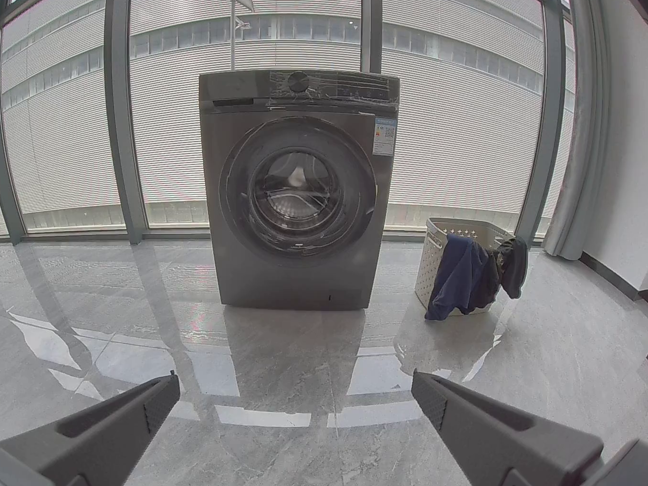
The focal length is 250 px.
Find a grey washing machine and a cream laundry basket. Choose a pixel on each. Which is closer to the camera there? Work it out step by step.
Grey washing machine: at (298, 147), depth ≈ 69.4 cm
Cream laundry basket: at (489, 236), depth ≈ 95.1 cm
Comparison: 69.4 < 95.1
Closer to the camera: grey washing machine
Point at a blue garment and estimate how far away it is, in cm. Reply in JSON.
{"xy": [464, 261], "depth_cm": 73.4}
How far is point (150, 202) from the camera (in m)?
1.565
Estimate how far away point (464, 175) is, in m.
1.459
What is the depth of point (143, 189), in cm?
151.9
